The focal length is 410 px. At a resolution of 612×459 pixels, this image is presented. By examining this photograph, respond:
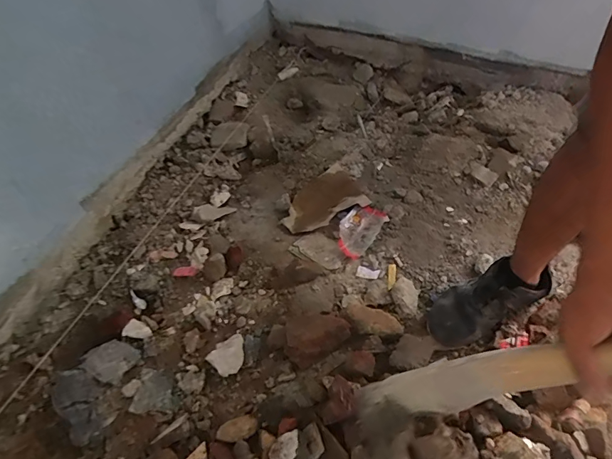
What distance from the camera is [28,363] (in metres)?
0.784

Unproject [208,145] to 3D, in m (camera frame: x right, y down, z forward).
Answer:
(-0.254, -0.222, 1.111)

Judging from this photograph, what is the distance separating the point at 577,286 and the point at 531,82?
37.01 inches

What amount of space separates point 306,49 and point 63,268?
0.968 metres

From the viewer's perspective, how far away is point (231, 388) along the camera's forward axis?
0.749 meters

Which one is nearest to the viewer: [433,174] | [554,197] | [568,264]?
[554,197]

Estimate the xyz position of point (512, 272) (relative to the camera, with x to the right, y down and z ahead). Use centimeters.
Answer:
(37.7, 7.8, 71.0)

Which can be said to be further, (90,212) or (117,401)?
(90,212)

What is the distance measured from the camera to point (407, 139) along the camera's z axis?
1087mm

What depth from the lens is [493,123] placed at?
108.0 centimetres

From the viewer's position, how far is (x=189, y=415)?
719mm

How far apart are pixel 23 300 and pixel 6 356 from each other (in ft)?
0.330

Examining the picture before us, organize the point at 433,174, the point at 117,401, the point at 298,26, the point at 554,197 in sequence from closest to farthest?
the point at 554,197, the point at 117,401, the point at 433,174, the point at 298,26

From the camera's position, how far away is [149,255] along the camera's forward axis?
916 millimetres

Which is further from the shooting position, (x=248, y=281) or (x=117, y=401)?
(x=248, y=281)

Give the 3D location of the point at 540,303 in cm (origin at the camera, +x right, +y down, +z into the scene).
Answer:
(45.9, 14.4, 75.4)

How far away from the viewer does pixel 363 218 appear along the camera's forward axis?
0.928 m

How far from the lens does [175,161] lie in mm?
1075

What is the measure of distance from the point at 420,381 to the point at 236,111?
93.9cm

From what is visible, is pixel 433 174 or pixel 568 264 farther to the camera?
pixel 433 174

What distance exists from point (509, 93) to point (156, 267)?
40.90 inches

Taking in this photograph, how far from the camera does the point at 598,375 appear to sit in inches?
14.29

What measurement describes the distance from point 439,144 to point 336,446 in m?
0.768
